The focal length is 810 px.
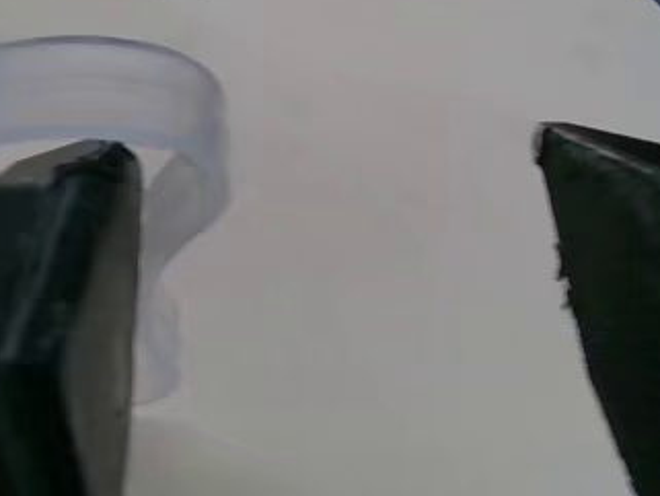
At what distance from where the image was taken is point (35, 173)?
0.073 m

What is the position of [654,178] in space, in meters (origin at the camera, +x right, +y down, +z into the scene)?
(0.030, -0.007, 0.076)

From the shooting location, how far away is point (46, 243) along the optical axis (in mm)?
64

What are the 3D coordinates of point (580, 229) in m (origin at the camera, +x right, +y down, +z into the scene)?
(0.027, -0.002, 0.090)

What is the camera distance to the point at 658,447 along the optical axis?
2.93 inches

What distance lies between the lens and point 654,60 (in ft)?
0.731

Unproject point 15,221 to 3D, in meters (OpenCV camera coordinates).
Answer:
(-0.026, -0.002, 0.066)

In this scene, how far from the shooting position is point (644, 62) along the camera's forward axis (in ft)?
0.729

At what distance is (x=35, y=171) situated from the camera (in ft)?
0.240

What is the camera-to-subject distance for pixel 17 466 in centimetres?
5.9

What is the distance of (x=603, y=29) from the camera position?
8.95 inches

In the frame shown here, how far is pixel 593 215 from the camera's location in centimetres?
8.7
